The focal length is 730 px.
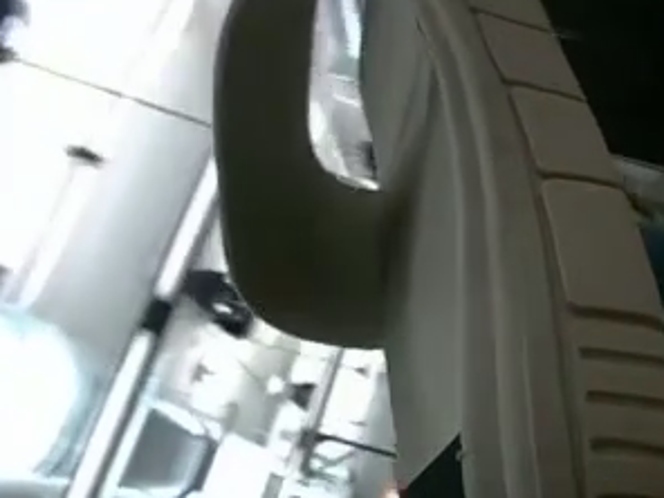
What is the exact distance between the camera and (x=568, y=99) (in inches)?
3.90

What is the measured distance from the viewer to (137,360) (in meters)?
2.911

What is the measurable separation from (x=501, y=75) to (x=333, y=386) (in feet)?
14.376

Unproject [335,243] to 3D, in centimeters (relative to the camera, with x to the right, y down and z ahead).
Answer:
(0.2, -0.1, 18.4)

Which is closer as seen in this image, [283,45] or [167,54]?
[283,45]

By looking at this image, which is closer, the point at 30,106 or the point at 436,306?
the point at 436,306

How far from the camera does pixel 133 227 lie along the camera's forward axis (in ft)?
10.728

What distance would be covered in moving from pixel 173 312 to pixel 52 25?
111.0cm

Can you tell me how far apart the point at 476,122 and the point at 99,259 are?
10.462 feet

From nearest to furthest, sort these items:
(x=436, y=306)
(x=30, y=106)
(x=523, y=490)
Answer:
(x=523, y=490), (x=436, y=306), (x=30, y=106)

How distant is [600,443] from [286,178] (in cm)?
11.8

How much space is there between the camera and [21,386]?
2721 mm

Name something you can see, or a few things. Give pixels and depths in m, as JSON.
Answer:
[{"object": "grey slide", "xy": [503, 310], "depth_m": 0.080}]

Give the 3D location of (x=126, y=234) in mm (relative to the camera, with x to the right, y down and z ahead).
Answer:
(-820, -50, 3254)

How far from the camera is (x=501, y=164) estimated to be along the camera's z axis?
91 millimetres

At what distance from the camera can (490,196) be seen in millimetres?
88

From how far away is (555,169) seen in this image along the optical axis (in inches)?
3.58

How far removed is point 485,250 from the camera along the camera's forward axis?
0.086m
